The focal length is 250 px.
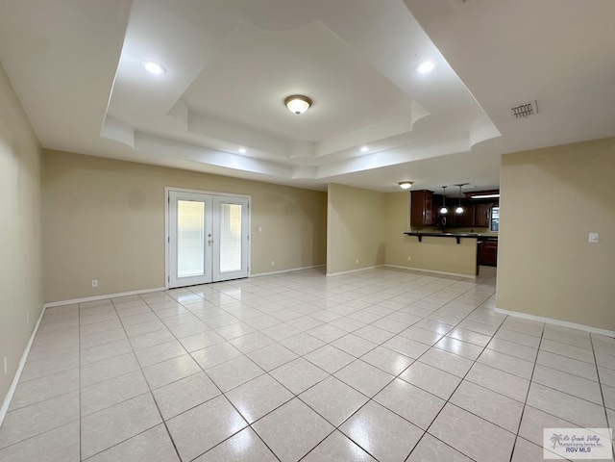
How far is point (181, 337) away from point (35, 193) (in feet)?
8.71

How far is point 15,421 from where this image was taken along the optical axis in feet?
5.55

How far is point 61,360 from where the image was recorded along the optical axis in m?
2.43

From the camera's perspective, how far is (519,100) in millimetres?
2244

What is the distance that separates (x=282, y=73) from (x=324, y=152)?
2203 mm

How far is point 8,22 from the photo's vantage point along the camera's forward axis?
4.59 feet

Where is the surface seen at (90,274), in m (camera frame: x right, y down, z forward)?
(-3.63, 0.73, 4.21)

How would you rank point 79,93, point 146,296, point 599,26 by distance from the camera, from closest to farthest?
point 599,26, point 79,93, point 146,296

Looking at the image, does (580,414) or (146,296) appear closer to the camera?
(580,414)

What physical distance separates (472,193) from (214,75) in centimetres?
865

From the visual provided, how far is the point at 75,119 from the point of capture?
2766mm

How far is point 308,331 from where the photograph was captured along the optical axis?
314 centimetres

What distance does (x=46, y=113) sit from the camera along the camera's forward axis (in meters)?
2.59

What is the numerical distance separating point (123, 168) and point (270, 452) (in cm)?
493

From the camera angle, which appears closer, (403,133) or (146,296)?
(403,133)

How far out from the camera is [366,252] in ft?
25.1

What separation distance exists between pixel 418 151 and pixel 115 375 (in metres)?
4.80

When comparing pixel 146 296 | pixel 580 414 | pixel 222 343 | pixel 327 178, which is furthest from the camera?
pixel 327 178

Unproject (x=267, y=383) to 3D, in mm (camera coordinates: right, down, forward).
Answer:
(-335, 1280, 2111)

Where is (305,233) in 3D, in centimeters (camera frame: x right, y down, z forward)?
(-7, 7, 749)

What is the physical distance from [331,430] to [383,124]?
146 inches

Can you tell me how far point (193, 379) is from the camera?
2162 millimetres

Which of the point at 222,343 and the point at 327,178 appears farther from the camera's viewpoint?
the point at 327,178
